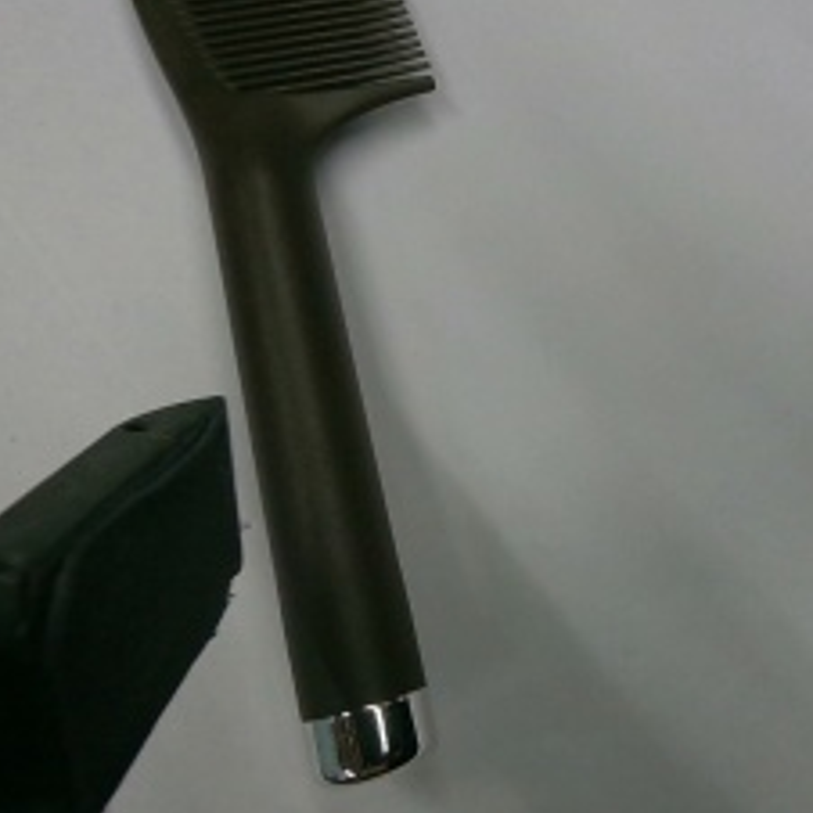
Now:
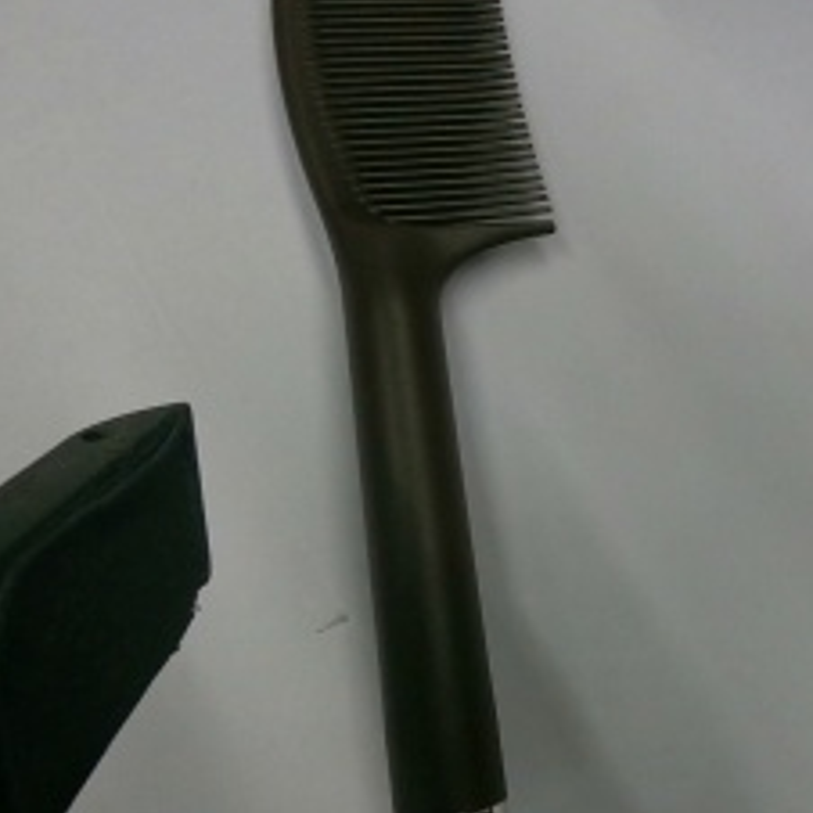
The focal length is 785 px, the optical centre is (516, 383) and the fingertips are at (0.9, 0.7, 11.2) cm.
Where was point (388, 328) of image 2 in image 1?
[254, 208]
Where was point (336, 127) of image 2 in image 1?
out of view
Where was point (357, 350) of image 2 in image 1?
[222, 231]
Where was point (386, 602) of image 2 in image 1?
[272, 484]
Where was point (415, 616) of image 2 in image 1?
[304, 500]
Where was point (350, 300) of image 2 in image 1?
[211, 180]
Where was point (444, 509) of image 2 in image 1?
[328, 385]
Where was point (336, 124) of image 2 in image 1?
out of view
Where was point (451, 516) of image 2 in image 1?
[338, 392]
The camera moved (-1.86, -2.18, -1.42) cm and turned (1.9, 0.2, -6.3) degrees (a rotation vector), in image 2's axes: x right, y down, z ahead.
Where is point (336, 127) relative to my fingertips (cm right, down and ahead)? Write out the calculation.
Same point in image 1: out of view, so can't triangulate
Estimated depth ≈ 16.7 cm
Right of the camera = (x - centre x) · depth / focal length = (336 - 516) · 16.7 / 785 = -3.8 cm
Down from the camera = (y - centre y) · depth / focal length = (127 - 383) · 16.7 / 785 = -5.4 cm
Offset = (right, down, depth) - fingertips = (-3.8, -5.4, 16.7) - (0.9, 0.7, 11.2) = (-4.7, -6.1, 5.5) cm
Is that point where the fingertips would close? no
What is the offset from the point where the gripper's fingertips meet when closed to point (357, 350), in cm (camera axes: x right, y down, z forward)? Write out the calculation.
Same point in image 1: (222, 231)
Lens distortion: small
With the camera's turn undone = (222, 231) rotated by (-1.9, -0.2, 6.3) degrees = (238, 226)
Disparity in y = 226 - 350 = -124 px
Pixels from centre = 226 - 383 = -157 px
Depth = (focal length · move down - pixels from centre · move ahead) / disparity = (785 · (-2.18) - (-157) · (-1.42)) / (-124) = (-1711.3 - 222.94) / (-124) = -1934.24 / (-124) = 15.6 cm
Right of the camera = (x - centre x) · depth / focal length = (357 - 516) · 15.6 / 785 = -3.2 cm
Down from the camera = (y - centre y) · depth / focal length = (350 - 383) · 15.6 / 785 = -0.7 cm
Offset = (right, down, depth) - fingertips = (-3.2, -0.7, 15.6) - (0.9, 0.7, 11.2) = (-4.1, -1.4, 4.4) cm
Is that point where the fingertips would close? no
